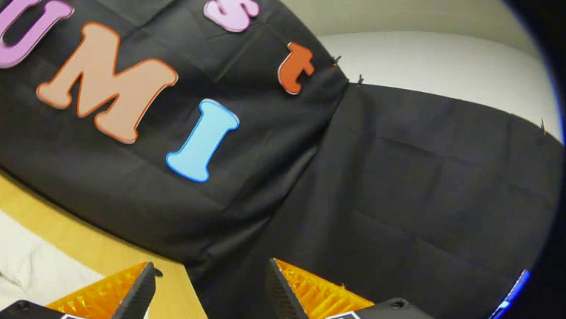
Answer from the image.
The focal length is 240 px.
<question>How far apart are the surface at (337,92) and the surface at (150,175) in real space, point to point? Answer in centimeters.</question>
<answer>Looks like 99.5 cm.</answer>
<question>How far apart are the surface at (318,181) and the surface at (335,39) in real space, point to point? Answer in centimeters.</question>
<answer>Looks like 144.0 cm.</answer>
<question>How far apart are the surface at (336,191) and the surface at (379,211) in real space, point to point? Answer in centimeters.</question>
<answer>Looks like 21.8 cm.</answer>
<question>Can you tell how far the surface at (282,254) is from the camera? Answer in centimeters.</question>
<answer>91.8 cm.</answer>
